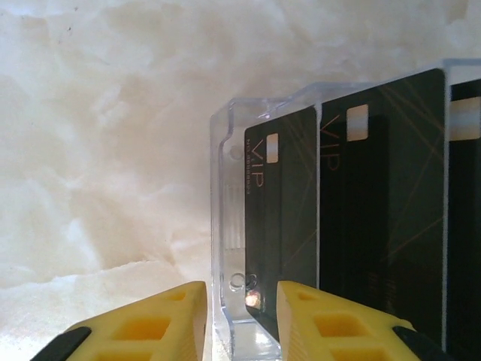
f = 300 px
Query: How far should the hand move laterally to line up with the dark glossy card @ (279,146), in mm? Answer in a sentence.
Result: The left-right offset of the dark glossy card @ (279,146) with respect to the end effector is 14 mm to the right.
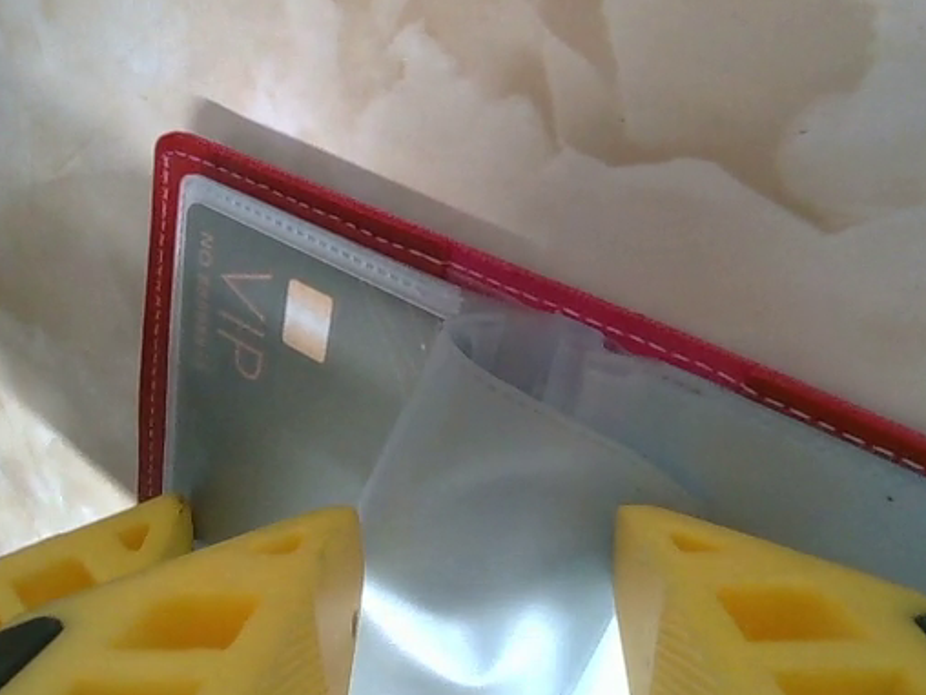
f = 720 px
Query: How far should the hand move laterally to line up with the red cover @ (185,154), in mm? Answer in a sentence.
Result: The left-right offset of the red cover @ (185,154) with respect to the end effector is 54 mm to the left.
